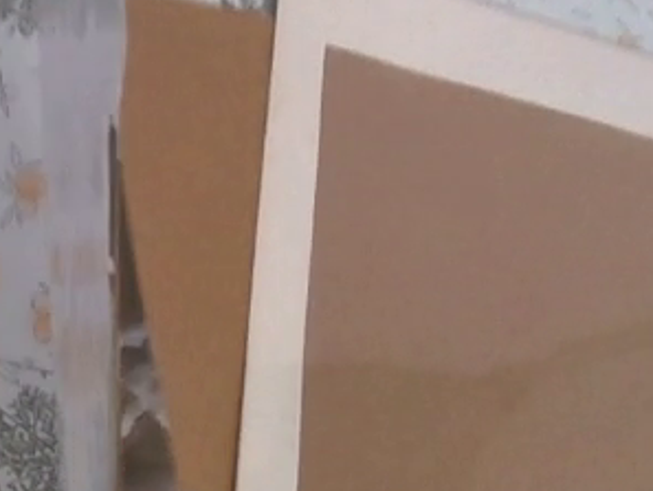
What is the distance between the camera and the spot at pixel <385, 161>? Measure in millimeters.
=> 455 mm.
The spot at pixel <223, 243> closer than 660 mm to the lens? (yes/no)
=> Yes.
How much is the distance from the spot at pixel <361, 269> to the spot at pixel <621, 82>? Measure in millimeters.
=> 199 mm.
